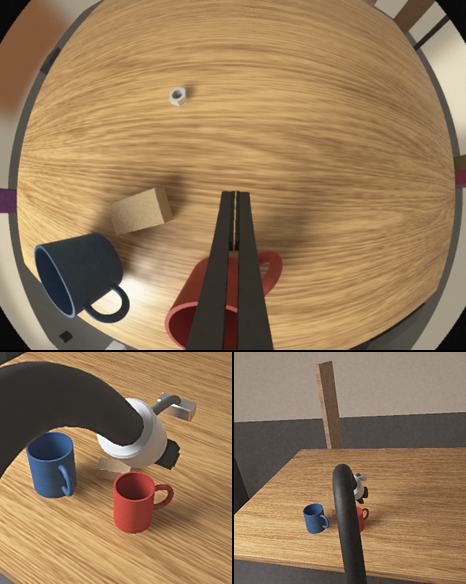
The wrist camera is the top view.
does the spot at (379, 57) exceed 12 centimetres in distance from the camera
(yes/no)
yes

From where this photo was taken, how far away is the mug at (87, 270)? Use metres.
about 0.100 metres

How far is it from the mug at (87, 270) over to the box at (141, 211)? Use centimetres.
about 9.1 centimetres

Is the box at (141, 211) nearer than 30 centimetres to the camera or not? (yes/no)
yes

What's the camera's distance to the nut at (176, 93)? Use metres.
about 0.172 metres

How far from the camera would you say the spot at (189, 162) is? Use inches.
about 6.6 inches

